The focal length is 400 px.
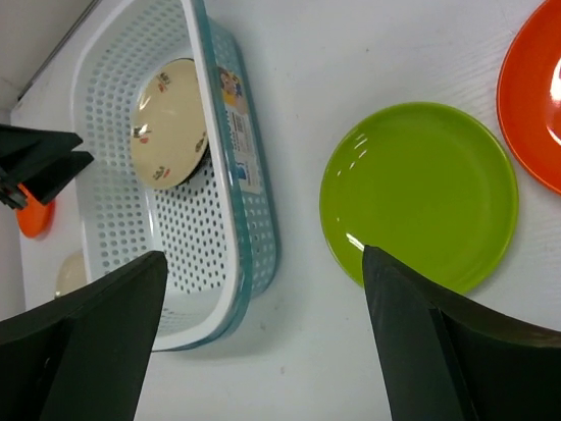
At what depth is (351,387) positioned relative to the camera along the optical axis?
345mm

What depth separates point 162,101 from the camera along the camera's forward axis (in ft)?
1.586

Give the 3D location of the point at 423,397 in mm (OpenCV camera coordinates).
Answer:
(32, 41, 89)

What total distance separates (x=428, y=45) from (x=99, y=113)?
398mm

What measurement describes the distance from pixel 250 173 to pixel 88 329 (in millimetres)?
284

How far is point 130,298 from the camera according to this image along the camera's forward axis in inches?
4.42

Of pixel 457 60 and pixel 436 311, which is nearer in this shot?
pixel 436 311

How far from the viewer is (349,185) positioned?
0.339m

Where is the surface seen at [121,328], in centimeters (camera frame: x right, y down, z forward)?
(-4.2, 3.1, 10.7)

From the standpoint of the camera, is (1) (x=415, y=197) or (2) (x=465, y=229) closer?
(2) (x=465, y=229)

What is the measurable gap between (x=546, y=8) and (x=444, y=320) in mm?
259

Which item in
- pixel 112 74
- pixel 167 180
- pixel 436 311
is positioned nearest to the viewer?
pixel 436 311

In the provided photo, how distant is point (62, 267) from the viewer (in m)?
0.690

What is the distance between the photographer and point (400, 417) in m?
0.107

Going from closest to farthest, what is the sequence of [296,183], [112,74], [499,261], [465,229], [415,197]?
[499,261], [465,229], [415,197], [296,183], [112,74]

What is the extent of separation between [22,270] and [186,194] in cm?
55.0

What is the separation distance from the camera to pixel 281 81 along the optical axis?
0.397 m

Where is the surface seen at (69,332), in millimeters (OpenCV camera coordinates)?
(-42, 25, 81)

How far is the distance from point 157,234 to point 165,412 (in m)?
0.224

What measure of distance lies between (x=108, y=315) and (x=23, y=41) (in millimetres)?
838

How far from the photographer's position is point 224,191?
12.48 inches

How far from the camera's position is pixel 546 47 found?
0.823ft

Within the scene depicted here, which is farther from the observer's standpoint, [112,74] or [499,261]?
[112,74]
